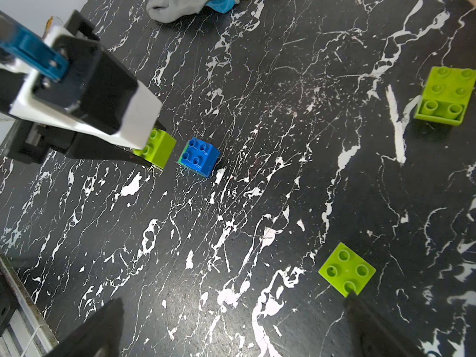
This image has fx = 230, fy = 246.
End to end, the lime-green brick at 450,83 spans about 4.9cm.
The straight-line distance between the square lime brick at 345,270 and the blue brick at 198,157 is 18.6cm.
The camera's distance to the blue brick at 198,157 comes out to 27.5cm.
